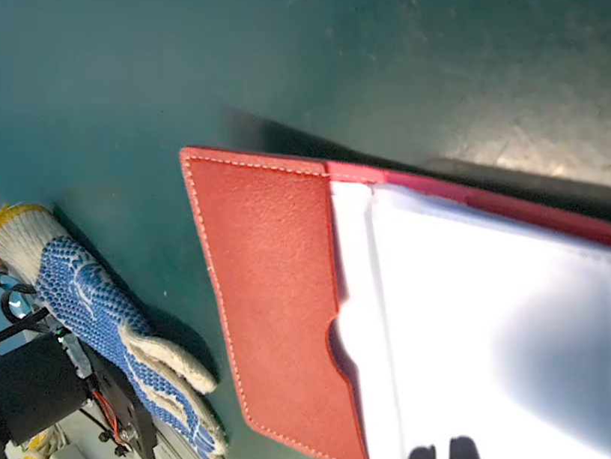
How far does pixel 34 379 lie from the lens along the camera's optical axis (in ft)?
1.424

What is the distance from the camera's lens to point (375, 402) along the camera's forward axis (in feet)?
0.479

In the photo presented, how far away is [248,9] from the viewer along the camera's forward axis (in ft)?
0.453

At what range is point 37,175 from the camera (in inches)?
15.57

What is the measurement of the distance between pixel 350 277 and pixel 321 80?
0.155 ft

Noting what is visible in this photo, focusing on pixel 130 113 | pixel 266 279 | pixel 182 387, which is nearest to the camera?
pixel 266 279

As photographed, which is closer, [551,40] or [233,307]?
[551,40]

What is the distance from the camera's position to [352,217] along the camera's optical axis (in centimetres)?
12.4

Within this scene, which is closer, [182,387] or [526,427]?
[526,427]

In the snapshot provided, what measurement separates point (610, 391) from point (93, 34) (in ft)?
0.728

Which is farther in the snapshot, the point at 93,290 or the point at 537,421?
the point at 93,290

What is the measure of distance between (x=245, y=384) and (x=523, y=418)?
110 millimetres

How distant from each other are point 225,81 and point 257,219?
0.042 metres

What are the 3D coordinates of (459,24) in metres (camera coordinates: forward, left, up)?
(0.090, -0.029, 0.036)

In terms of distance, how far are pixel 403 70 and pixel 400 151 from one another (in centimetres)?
1.7

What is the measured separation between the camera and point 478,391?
0.363ft

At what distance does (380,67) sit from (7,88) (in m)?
0.334

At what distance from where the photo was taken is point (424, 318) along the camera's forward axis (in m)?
0.116

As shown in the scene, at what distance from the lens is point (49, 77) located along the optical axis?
29.5 cm

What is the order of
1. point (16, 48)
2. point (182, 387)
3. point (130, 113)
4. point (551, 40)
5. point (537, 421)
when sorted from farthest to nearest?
point (16, 48) → point (182, 387) → point (130, 113) → point (537, 421) → point (551, 40)

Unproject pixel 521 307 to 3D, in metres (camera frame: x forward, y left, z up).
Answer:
(0.092, -0.042, -0.014)

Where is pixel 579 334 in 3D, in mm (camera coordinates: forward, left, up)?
(84, -50, -18)

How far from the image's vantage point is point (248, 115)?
157 millimetres
